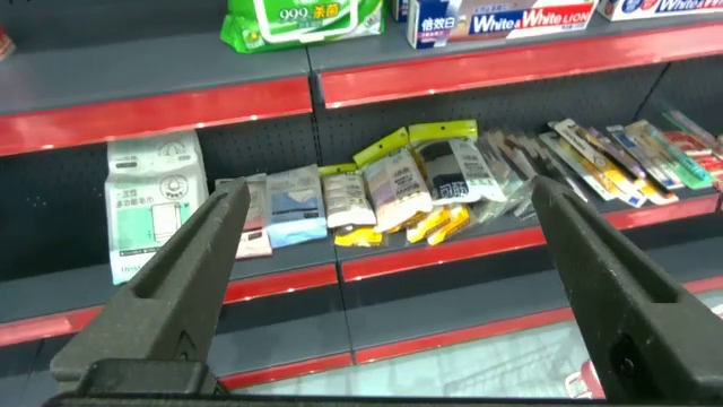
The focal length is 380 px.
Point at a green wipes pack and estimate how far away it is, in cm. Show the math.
Position in the image: (301, 20)
Edges: (221, 27), (384, 27)
Size in pixels = 384 - 221 = 163 px
True size ≈ 20.6 cm
Distance from the camera = focal length · true size / size in pixels = 380 · 20.6 / 163 = 48.0 cm
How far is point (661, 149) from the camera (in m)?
0.949
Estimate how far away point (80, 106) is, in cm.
41.4
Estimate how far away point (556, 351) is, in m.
1.088
